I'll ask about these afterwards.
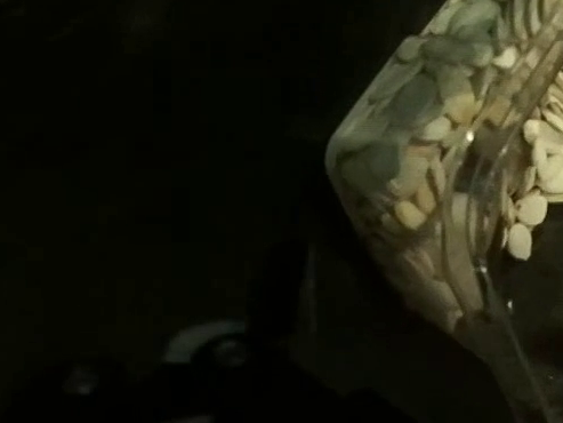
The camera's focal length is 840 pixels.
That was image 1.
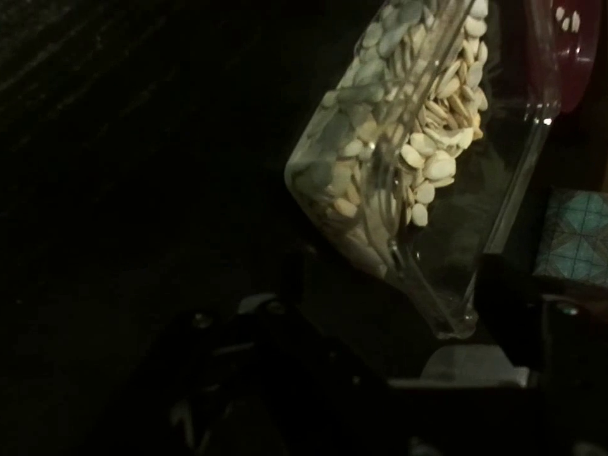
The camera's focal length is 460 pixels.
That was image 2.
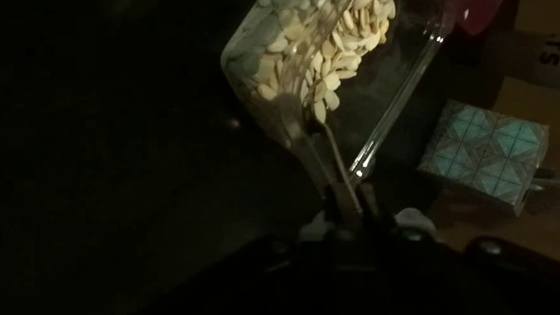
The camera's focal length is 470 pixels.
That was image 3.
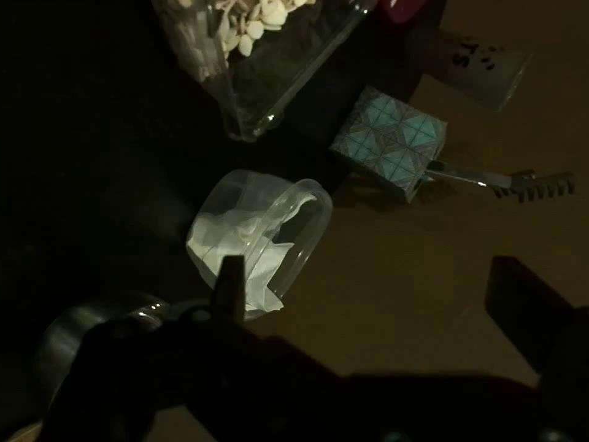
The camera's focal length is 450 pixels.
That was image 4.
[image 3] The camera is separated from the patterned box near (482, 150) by 61.4 cm.
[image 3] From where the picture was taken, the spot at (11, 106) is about 19.0 cm away.
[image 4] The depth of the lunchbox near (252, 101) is 31.9 cm.
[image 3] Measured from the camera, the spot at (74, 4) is 19.7 cm away.
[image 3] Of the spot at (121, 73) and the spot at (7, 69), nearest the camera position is the spot at (7, 69).
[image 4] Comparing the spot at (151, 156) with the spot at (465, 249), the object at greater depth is the spot at (465, 249).
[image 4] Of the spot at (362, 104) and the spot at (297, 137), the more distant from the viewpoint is the spot at (362, 104).
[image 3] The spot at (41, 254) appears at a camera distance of 22.5 cm.
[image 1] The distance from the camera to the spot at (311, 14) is 24.5 cm.
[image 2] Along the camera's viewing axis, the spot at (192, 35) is 17.7 cm out.
